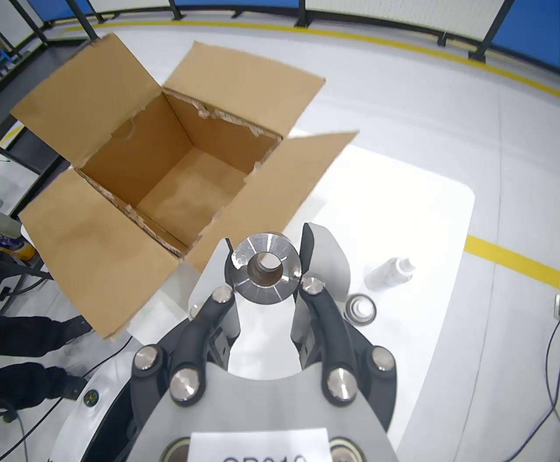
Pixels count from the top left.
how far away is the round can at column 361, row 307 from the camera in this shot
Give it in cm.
26.7 centimeters.
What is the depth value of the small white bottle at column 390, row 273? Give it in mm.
292 millimeters.
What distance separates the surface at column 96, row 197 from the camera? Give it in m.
0.314 meters.
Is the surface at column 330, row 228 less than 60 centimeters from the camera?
Yes.
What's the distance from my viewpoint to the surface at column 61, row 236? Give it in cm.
28.7 centimeters.
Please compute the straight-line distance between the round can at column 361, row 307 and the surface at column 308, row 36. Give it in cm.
243.5 centimeters.
